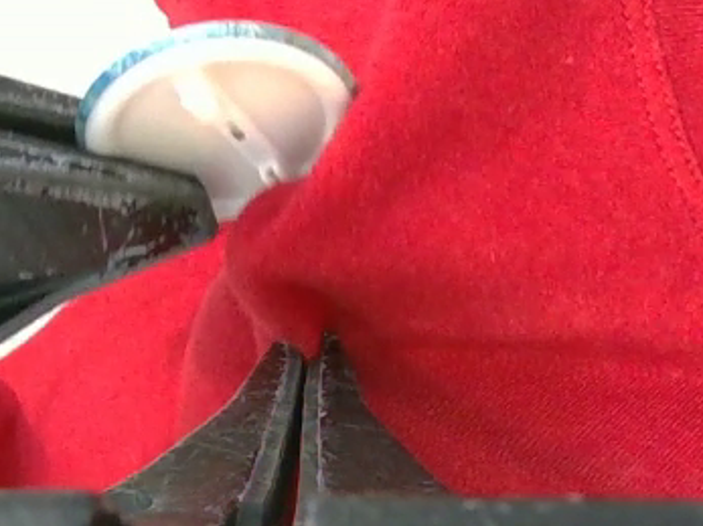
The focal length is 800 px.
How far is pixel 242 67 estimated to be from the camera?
0.367 feet

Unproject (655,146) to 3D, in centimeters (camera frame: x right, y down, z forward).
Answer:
(5.3, -2.0, 14.0)

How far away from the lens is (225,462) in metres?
0.088

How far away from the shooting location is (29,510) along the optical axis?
0.033 metres

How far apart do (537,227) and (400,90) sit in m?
0.037

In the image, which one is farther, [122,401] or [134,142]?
[122,401]

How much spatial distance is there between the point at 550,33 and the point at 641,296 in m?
0.051

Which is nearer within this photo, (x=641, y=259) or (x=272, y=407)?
(x=272, y=407)

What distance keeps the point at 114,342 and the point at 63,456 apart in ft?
0.181

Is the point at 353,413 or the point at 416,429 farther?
the point at 416,429

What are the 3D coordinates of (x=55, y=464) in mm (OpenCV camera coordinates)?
(-116, 79, 309)

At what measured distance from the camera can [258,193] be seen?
13.3 cm

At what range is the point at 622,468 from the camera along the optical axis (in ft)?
0.522

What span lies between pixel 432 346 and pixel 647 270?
0.042 m

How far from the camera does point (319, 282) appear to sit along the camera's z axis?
13.4cm

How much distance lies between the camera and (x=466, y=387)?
6.10 inches

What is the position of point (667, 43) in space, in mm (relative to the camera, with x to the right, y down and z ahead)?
(55, -38, 138)

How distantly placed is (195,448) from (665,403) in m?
0.102

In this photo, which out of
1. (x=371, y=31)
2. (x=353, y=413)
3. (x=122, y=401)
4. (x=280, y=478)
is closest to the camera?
(x=280, y=478)

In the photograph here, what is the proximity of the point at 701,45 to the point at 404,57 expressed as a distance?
59 mm

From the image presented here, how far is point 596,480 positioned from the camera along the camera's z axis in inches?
6.30

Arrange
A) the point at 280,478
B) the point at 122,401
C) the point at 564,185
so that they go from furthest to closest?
the point at 122,401, the point at 564,185, the point at 280,478

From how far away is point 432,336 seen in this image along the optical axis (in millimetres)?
147
